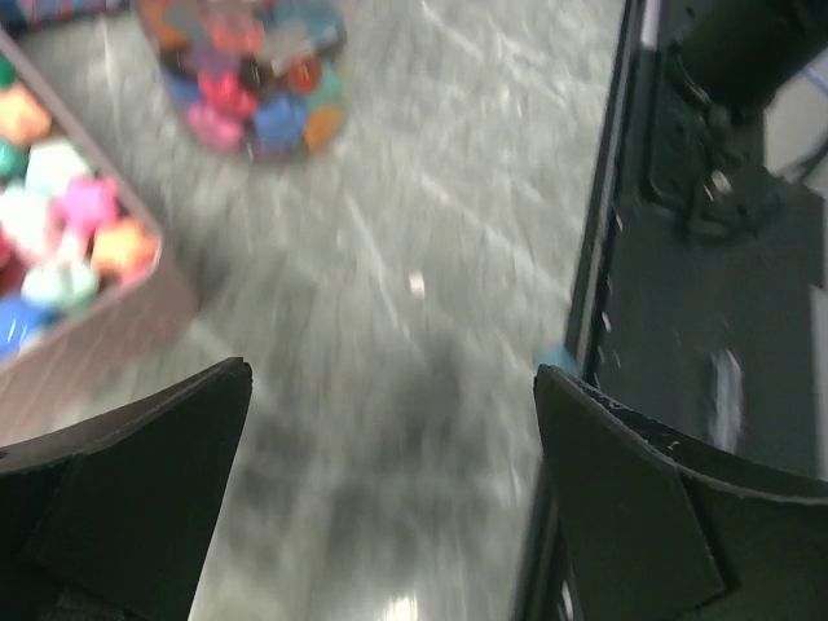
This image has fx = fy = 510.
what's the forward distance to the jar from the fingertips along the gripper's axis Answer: around 4 in
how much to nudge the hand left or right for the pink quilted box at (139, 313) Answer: left by 3 in
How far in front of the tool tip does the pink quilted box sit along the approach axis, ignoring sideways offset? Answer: around 1 in
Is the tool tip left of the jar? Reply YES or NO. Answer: NO
